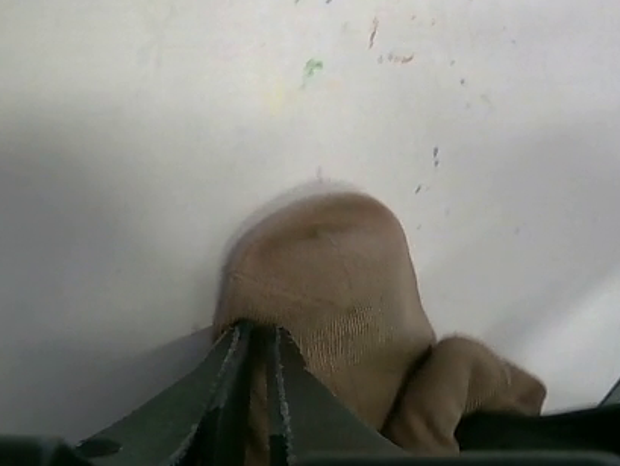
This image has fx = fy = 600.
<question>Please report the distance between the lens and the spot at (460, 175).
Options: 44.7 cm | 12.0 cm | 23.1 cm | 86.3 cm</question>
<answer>23.1 cm</answer>
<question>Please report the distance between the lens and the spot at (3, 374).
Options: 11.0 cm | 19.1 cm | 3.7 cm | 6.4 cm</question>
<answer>11.0 cm</answer>
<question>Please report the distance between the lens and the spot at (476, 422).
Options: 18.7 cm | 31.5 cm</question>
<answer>18.7 cm</answer>
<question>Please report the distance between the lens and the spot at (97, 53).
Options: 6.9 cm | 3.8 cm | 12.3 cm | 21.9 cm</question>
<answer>12.3 cm</answer>
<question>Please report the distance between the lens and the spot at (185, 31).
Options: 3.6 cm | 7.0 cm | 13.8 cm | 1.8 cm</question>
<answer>13.8 cm</answer>
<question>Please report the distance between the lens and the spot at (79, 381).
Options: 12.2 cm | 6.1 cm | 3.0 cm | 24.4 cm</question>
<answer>12.2 cm</answer>
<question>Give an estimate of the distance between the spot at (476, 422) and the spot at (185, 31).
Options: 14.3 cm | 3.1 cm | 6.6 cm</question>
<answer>14.3 cm</answer>
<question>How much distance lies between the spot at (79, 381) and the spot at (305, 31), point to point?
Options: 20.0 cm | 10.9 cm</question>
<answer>10.9 cm</answer>
